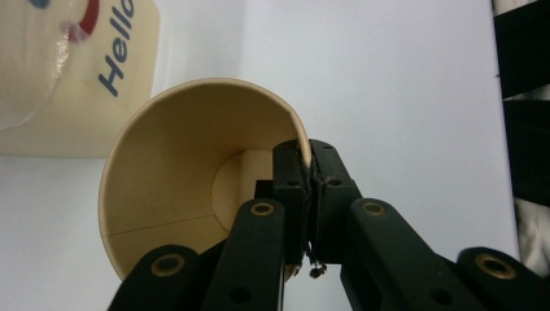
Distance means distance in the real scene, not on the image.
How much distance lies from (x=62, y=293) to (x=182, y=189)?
13.1cm

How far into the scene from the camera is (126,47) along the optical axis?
7.22 inches

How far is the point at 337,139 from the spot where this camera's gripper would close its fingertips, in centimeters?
10.2

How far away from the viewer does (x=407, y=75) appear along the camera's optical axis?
21.4 cm

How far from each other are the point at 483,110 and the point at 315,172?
0.185m

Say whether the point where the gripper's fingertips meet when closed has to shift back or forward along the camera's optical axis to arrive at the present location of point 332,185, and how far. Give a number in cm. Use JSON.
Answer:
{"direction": "back", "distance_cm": 3.4}

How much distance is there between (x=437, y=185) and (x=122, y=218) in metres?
0.194

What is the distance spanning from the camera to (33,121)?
135mm

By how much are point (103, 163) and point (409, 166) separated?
0.747 ft

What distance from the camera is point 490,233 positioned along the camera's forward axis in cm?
18.8

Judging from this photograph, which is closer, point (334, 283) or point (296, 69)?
point (334, 283)

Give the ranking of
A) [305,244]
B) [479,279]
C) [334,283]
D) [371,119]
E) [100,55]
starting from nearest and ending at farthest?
[479,279] < [305,244] < [100,55] < [334,283] < [371,119]

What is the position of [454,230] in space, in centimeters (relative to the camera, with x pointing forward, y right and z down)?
(19.0, 12.2, 5.0)

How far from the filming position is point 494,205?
0.629 feet

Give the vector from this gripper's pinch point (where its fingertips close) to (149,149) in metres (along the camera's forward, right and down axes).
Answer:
(0.007, -0.063, -0.010)

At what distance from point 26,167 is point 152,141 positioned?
0.562 feet

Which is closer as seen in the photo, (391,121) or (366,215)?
(366,215)

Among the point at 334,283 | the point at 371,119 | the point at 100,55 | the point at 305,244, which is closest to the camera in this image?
the point at 305,244

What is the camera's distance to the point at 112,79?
17.1 centimetres

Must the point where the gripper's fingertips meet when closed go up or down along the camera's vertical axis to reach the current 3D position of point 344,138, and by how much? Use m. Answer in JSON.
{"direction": "up", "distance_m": 0.021}

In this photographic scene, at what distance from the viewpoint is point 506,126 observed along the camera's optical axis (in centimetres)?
22.0

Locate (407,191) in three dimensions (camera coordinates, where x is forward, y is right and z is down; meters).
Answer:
(0.197, 0.093, 0.025)

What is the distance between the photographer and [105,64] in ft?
0.538

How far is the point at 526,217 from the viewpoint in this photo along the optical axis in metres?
0.220

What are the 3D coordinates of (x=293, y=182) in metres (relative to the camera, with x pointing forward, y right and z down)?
(0.083, 0.005, 0.008)

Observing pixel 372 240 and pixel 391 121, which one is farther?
pixel 391 121
